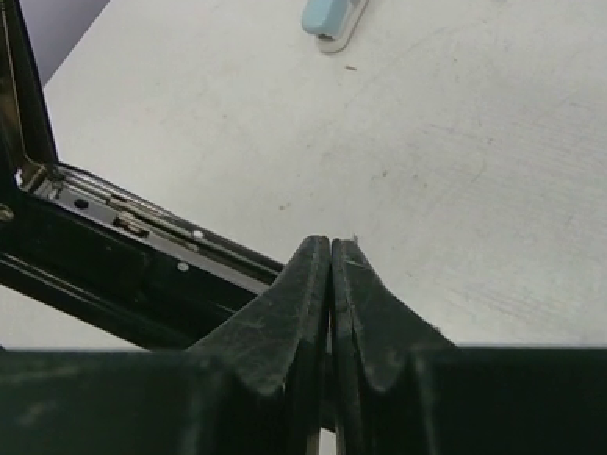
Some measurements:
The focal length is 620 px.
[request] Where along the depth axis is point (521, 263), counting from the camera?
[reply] 36.5 cm
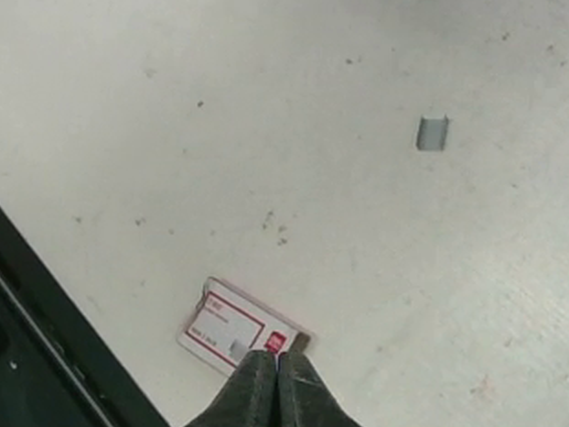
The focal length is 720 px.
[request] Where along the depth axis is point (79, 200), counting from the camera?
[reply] 46.9 cm
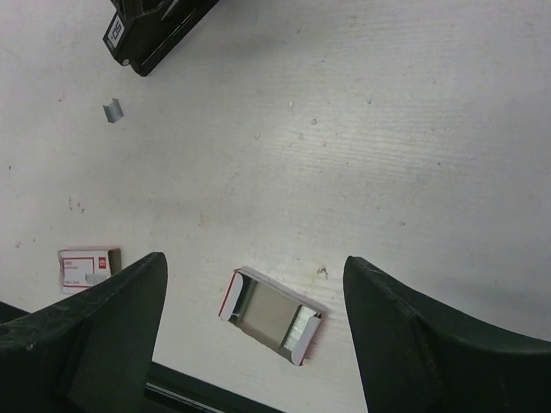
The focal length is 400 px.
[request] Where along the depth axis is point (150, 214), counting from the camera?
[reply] 32.2 cm
